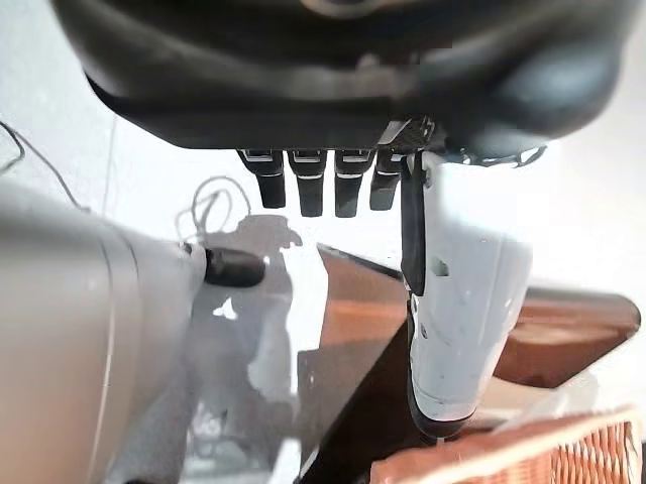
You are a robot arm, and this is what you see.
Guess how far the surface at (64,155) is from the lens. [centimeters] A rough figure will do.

55 cm.

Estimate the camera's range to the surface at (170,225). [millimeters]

589 mm.

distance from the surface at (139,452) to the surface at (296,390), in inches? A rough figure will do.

11 in.

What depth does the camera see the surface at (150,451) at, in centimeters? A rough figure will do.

57 cm.

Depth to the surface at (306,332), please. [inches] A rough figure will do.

26 in.

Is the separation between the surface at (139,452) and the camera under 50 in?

Yes.

